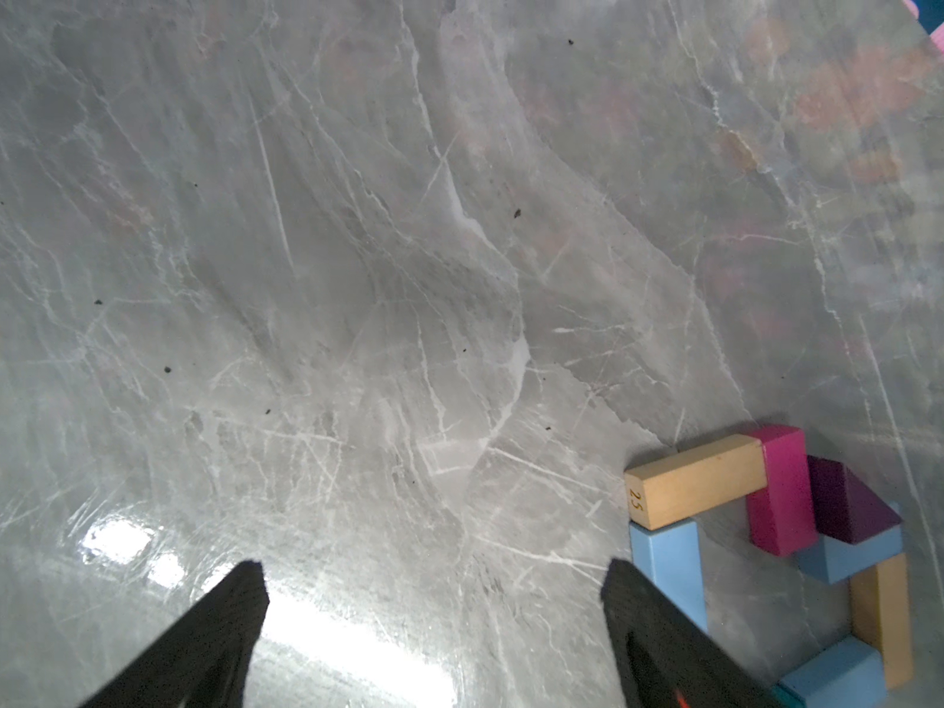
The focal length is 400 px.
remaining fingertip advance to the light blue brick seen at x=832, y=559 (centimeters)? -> around 8.8 centimeters
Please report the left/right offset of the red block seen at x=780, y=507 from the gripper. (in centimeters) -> right 18.2 centimeters
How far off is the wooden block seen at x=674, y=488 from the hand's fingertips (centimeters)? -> around 15.4 centimeters
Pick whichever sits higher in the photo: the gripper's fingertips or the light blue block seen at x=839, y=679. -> the gripper's fingertips
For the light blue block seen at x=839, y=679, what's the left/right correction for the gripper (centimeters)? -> right 22.7 centimeters
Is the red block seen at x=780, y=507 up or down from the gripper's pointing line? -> down
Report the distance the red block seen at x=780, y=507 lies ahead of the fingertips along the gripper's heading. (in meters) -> around 0.093 meters
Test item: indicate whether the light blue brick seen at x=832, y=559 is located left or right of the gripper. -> right
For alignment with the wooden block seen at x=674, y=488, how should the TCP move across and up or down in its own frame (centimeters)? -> right 11.5 centimeters and down 5.7 centimeters
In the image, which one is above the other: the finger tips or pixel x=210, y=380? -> pixel x=210, y=380
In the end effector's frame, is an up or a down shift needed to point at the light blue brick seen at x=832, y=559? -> down
